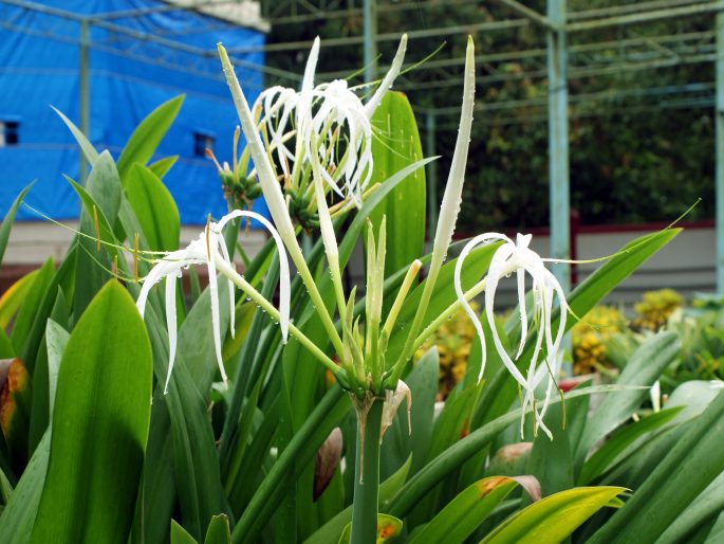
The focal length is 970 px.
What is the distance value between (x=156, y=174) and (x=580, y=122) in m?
15.0

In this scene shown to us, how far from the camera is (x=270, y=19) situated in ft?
30.1

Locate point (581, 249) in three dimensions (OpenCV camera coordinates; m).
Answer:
(3.08, -0.32, 13.66)

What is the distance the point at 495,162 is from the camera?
16.1 meters

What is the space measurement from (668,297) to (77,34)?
638cm

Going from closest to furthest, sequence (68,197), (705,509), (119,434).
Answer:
(119,434) → (705,509) → (68,197)

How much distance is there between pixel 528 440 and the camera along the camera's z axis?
1165 millimetres

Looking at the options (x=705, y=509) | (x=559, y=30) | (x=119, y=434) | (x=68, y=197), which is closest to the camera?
(x=119, y=434)

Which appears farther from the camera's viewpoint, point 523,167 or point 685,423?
point 523,167

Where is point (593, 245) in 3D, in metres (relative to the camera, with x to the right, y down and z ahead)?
(3.25, -0.38, 13.67)

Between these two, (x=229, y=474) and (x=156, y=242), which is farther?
(x=156, y=242)

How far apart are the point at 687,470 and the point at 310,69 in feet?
1.65

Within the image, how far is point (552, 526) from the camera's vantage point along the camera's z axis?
0.79 m

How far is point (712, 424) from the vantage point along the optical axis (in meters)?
0.88

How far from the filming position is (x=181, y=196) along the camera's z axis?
10260 mm

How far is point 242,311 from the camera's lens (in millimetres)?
1235

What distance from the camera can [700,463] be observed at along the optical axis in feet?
2.79

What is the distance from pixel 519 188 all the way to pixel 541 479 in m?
15.1

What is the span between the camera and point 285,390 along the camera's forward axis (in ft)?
3.03

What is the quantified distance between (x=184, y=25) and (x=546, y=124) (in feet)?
23.2

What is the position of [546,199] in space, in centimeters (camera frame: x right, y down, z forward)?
(304, -119, 1600)

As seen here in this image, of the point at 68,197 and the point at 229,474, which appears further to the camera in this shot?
the point at 68,197

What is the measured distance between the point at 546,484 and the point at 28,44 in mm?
9331
